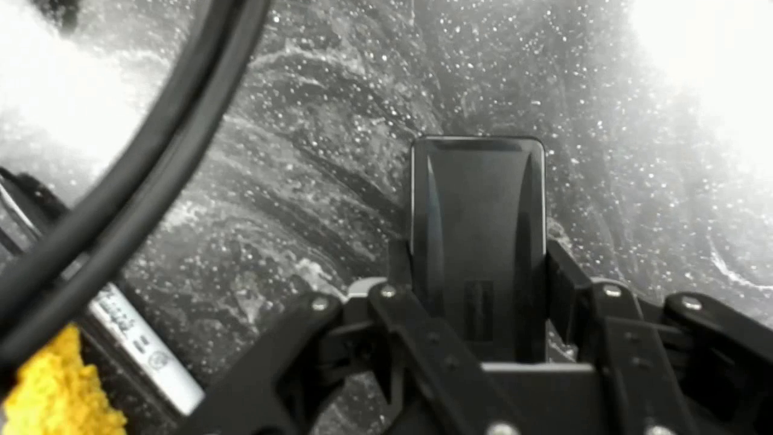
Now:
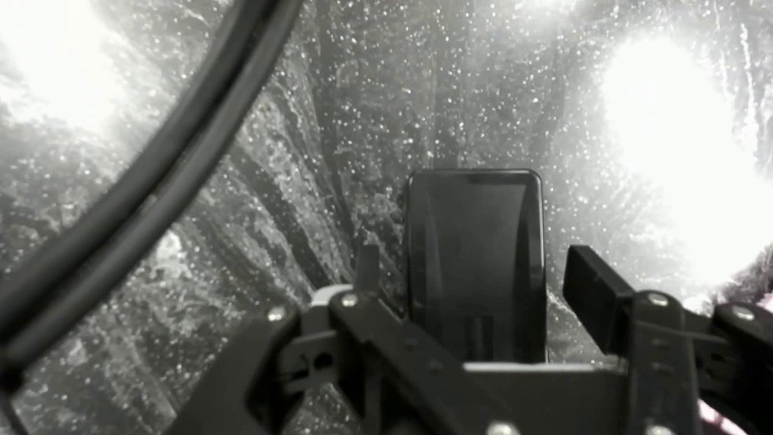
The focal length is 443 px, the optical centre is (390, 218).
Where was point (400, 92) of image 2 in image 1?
[529, 105]
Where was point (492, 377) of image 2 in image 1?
on the gripper
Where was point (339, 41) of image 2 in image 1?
[455, 69]
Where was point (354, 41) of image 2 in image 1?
[470, 65]
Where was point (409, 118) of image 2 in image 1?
[545, 129]
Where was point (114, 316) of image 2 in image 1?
hidden
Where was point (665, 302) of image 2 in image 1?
on the gripper
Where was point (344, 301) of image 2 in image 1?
on the gripper
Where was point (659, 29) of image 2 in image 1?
out of view
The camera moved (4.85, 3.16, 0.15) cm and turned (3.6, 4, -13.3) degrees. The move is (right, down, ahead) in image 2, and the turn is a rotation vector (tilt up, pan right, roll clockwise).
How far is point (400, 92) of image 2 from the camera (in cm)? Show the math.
Same point in image 1: (529, 105)
Lens distortion: small
With the camera's turn undone = (529, 105) rotated by (-3.6, -4, 13.3) degrees = (513, 166)
Disparity in x = 513 - 400 = 113 px
Pixels from centre = 513 - 390 = 123 px
Depth = (focal length * move right - pixels from centre * move ahead) / disparity = (443 * 4.85 - 123 * 0.15) / 113 = (2148.55 - 18.45) / 113 = 2130.1 / 113 = 18.9 cm
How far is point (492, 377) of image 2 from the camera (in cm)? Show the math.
Same point in image 1: it moves with the camera, so can't triangulate
Depth ~ 9.2 cm
